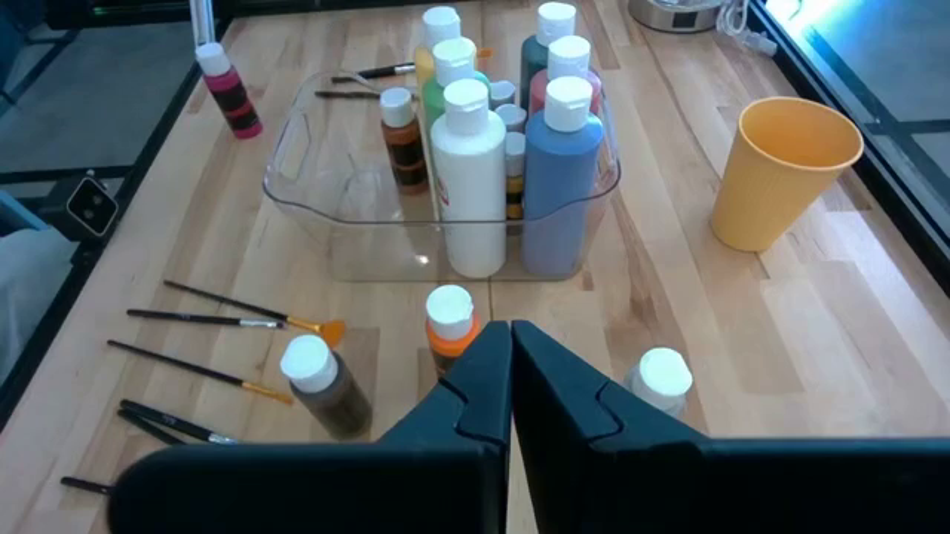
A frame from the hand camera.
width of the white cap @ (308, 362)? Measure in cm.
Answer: 3.2
